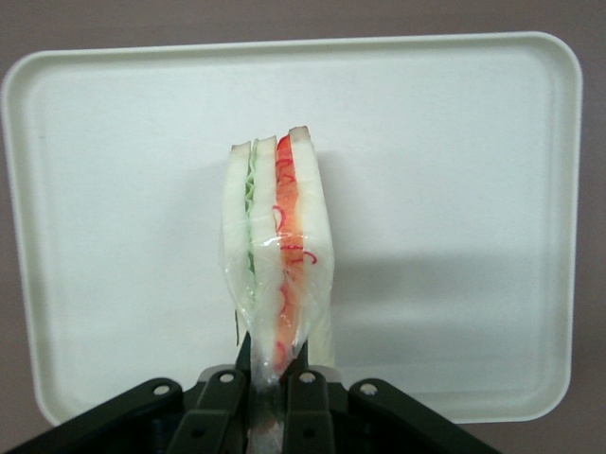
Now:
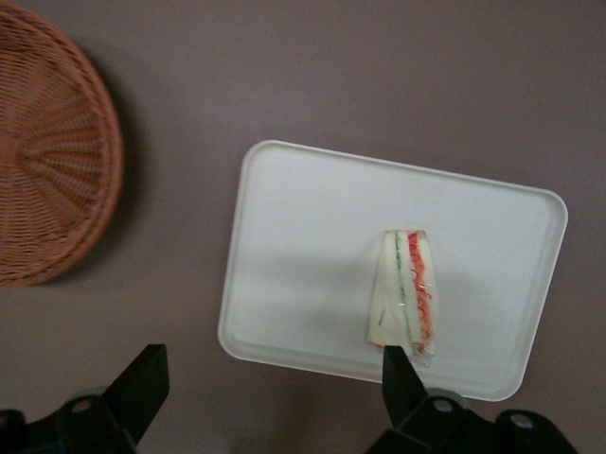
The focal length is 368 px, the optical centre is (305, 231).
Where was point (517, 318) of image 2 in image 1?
[535, 269]
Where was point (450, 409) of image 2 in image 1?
on the gripper
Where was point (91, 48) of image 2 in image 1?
out of view
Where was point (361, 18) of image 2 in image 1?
out of view
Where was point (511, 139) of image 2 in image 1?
out of view
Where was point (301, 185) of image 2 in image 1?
[116, 123]
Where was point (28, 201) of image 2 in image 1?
out of view
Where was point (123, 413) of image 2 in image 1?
on the gripper
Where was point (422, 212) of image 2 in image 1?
[329, 122]
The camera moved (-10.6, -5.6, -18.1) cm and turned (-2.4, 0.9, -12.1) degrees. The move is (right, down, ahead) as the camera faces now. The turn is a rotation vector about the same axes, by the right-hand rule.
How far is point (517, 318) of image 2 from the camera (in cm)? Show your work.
Match in image 1: (535, 269)
Lens distortion: small
With the camera's turn undone = (535, 269) rotated by (2.4, -0.9, 12.1) degrees = (515, 299)
Shift in y = 299 - 318 = -19 px
Pixels from centre = 299 - 231 = 68 px
Depth = (focal length × move down - pixels from centre × move ahead) / shift = (368 × (-5.6) - 68 × (-18.1)) / (-19) = (-2060.8 - (-1230.8)) / (-19) = -830 / (-19) = 43.7 cm
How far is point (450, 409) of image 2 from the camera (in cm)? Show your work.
Match in image 1: it moves with the camera, so can't triangulate
Estimated depth ≈ 10.1 cm
